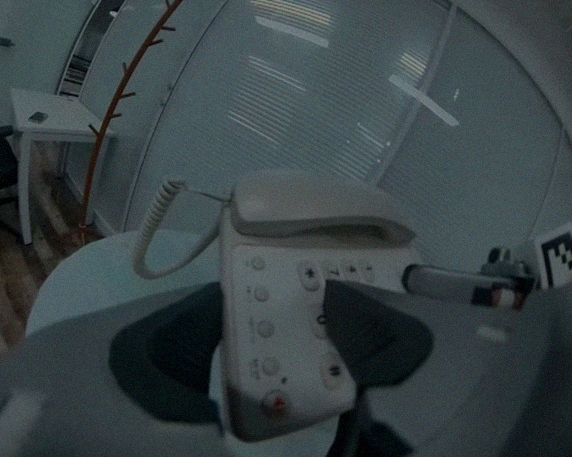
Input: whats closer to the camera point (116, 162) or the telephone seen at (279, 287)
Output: telephone seen at (279, 287)
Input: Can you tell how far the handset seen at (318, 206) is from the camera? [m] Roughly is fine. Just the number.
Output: 0.12
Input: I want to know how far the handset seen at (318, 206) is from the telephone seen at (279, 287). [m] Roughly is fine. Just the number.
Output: 0.05
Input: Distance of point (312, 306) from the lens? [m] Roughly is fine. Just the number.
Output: 0.11
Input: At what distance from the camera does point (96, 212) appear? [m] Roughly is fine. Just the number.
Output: 1.00
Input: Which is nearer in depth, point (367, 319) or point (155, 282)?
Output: point (367, 319)
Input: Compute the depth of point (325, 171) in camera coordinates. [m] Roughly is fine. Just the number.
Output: 0.76
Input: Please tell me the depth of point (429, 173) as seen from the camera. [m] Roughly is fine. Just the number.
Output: 0.69
